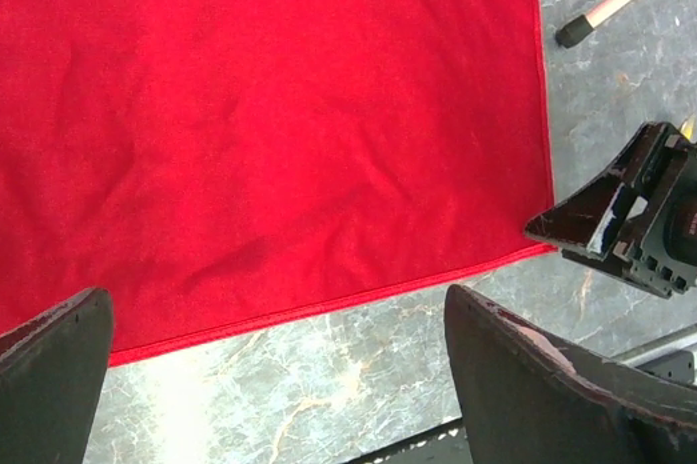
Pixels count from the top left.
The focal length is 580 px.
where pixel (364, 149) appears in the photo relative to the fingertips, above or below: Above.
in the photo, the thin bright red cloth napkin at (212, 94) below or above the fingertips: Above.
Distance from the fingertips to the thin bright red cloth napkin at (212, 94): 0.22 metres.
